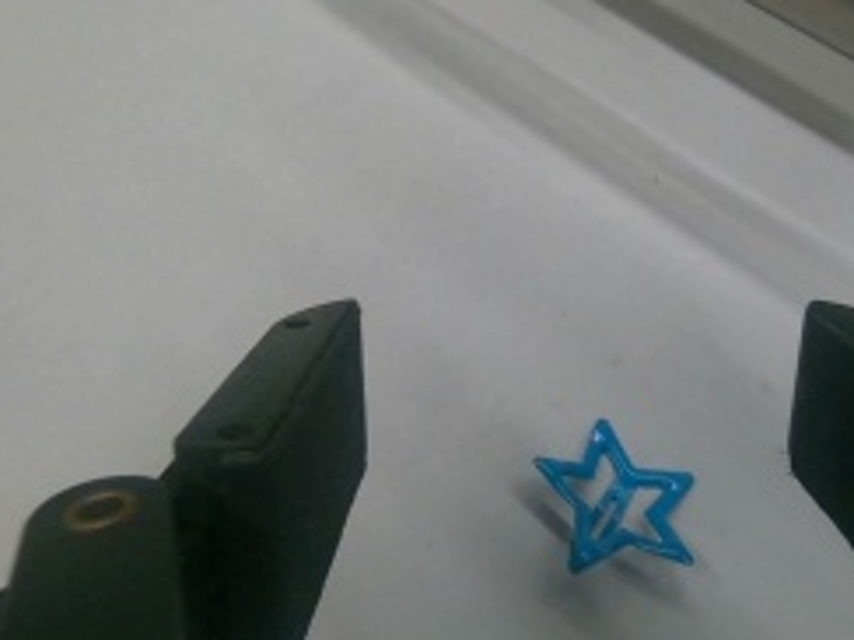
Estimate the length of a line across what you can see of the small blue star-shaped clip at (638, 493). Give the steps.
True span ≈ 2.3 cm
Edge pixels: (560, 498), (686, 490)
Apparent span = sqrt((686 - 560)^2 + (498 - 490)^2) = 126 px
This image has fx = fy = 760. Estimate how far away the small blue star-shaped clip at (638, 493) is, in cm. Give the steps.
Depth = focal length * true span / apparent span = 760 * 2.3 / 126 = 13.9 cm
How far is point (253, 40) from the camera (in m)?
0.181
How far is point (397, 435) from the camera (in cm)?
14.2
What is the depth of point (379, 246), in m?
0.159
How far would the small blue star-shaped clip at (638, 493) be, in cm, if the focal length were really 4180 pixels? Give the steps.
Depth = focal length * true span / apparent span = 4180 * 2.3 / 126 = 76.3 cm
